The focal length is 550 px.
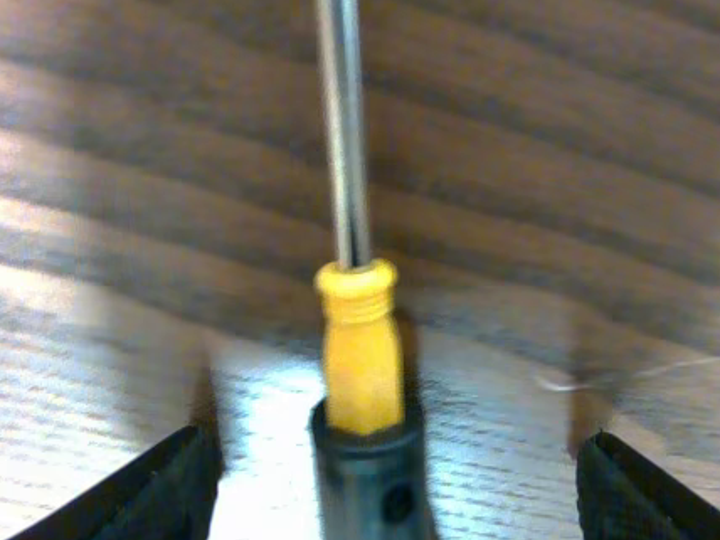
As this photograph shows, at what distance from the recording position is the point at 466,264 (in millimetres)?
85

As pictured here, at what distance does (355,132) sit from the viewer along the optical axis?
0.077m

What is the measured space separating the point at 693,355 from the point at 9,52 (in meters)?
0.115

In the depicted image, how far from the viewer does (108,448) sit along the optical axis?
3.98 inches

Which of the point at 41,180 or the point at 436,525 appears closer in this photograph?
the point at 41,180

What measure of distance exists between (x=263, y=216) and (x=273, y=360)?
2.5 centimetres

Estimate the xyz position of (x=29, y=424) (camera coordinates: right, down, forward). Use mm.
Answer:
(-58, 27, 100)

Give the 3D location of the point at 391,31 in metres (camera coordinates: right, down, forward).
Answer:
(0.004, -0.032, 0.073)

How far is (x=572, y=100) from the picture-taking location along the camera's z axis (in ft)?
0.247

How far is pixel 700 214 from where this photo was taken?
3.18 inches

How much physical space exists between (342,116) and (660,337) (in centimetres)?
6.4

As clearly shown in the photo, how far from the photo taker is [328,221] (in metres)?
0.083

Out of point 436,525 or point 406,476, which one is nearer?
point 406,476

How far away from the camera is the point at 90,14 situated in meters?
0.074

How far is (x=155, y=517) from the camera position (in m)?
0.076

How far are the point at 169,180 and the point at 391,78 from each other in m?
0.036

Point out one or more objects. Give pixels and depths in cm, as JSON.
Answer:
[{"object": "screwdriver", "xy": [360, 342], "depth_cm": 7.8}]
